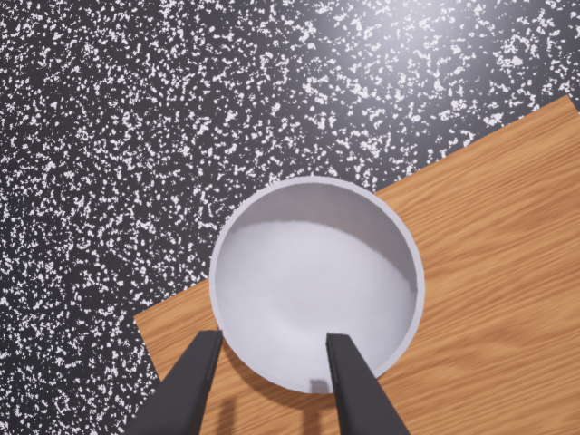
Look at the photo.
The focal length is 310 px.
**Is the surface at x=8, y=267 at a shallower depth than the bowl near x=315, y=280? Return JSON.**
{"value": false}

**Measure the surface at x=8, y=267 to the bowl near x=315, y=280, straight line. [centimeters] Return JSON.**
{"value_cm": 20.9}

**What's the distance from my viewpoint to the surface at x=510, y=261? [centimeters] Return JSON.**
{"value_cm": 15.3}

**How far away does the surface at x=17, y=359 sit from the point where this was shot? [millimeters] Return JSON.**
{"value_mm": 206}

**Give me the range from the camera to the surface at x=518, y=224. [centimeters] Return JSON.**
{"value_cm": 15.3}

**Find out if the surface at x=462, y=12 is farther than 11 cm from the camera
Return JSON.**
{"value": true}

